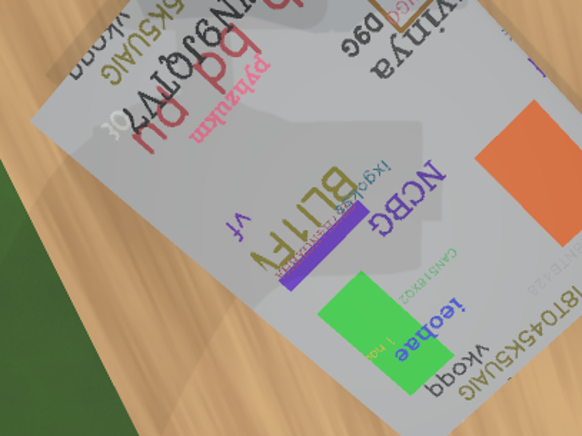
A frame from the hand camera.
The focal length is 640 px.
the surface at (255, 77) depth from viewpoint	20 centimetres
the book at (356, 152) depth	20 centimetres
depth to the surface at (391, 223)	20 centimetres
